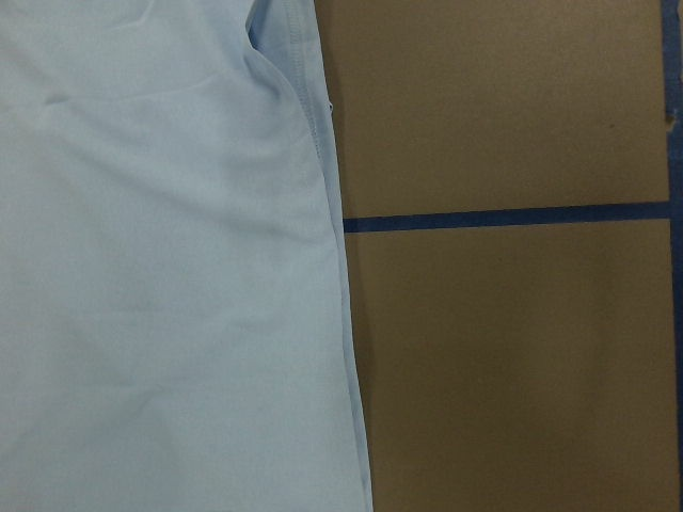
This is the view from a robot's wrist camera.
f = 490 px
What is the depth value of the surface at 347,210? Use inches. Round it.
13 inches

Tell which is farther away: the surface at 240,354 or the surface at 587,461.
the surface at 240,354

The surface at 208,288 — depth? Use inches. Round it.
14 inches

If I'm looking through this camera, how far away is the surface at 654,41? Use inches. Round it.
11 inches

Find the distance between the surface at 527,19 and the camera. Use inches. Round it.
12 inches

